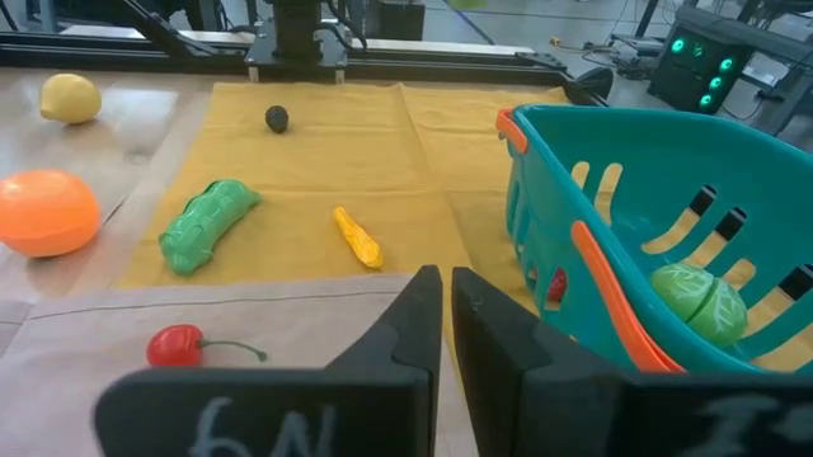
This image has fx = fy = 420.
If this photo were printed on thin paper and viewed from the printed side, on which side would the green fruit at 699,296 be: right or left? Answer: Right
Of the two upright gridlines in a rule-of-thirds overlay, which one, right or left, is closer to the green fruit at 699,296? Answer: Right
